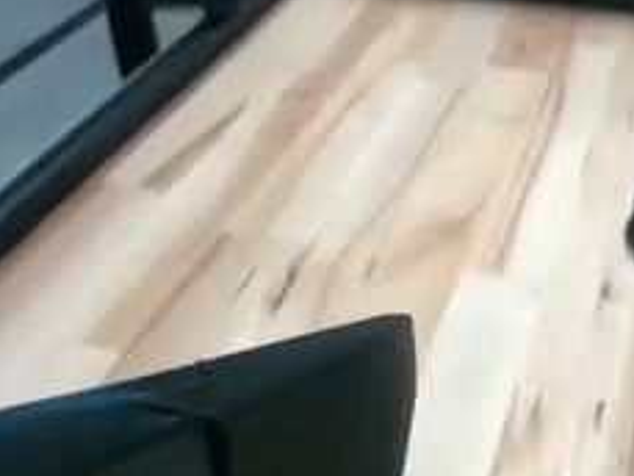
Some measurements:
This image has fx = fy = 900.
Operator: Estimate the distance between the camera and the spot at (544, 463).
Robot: About 14.1 inches.
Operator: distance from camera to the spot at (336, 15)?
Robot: The spot at (336, 15) sits about 27.9 inches away.
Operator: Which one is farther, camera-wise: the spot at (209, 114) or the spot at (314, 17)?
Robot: The spot at (314, 17) is further.
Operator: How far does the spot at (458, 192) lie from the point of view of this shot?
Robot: Estimated at 20.1 inches.
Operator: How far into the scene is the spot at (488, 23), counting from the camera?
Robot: Around 26.6 inches.
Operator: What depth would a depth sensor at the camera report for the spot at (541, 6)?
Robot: The depth is 27.4 inches.
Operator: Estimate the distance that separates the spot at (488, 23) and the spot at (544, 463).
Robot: Somewhere around 16.2 inches.
